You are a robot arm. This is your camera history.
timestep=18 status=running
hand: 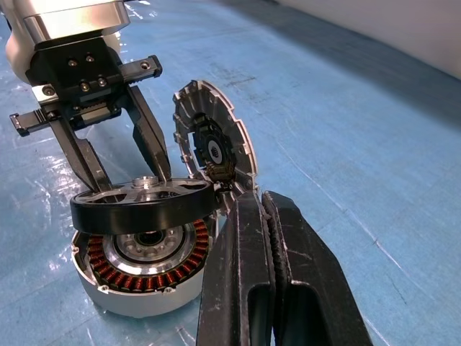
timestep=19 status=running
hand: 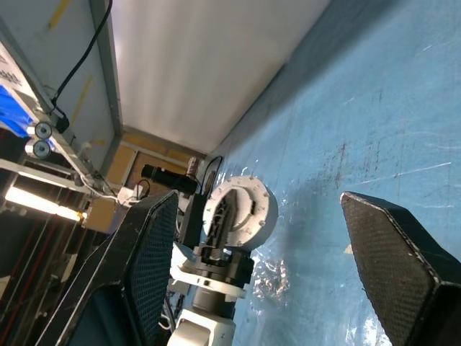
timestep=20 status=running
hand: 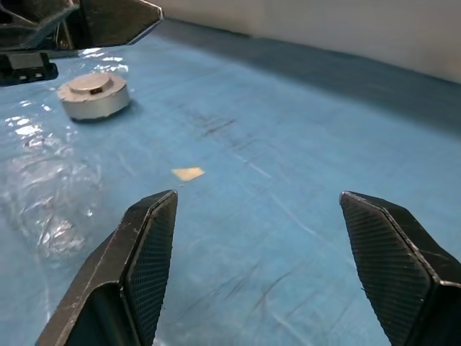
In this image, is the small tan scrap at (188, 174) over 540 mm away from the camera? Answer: no
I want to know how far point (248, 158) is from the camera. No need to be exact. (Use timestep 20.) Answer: By my estimate, point (248, 158) is 324 mm from the camera.
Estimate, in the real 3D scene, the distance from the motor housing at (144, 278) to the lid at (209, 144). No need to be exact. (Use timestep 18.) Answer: The vector from the motor housing at (144, 278) to the lid at (209, 144) has a length of 85 mm.
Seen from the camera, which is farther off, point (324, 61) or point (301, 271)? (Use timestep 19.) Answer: Comparing point (324, 61) with point (301, 271), the object at greater depth is point (324, 61).
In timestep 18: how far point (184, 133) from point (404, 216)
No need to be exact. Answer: Point (404, 216) lies at a distance from point (184, 133) of about 226 mm.
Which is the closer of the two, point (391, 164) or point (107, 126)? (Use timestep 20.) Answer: Of point (107, 126) and point (391, 164), the one nearer the lens is point (391, 164).
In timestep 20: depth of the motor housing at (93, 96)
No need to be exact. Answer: The range from the camera to the motor housing at (93, 96) is 388 mm.
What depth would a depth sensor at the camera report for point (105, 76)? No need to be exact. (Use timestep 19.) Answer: The estimated depth of point (105, 76) from the camera is 715 mm.
